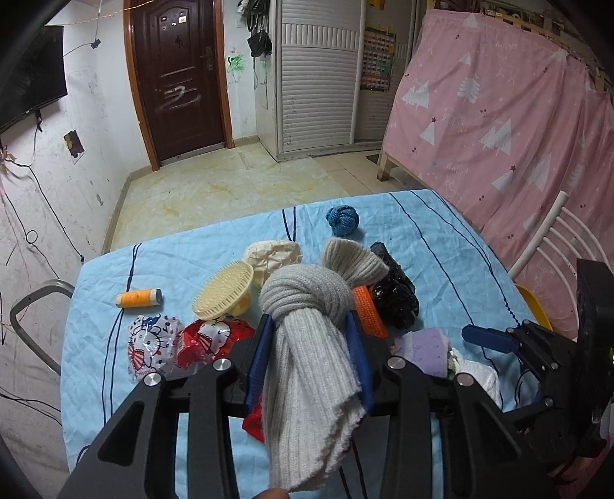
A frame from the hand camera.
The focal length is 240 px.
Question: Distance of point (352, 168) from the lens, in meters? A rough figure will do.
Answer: 1.88 m

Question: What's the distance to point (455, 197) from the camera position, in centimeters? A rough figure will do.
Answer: 117 cm

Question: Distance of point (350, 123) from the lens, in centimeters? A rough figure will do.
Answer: 186 cm

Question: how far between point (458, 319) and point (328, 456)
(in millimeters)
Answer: 204 mm

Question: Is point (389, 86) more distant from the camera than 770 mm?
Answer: Yes

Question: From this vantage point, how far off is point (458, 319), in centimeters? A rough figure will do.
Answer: 20 cm

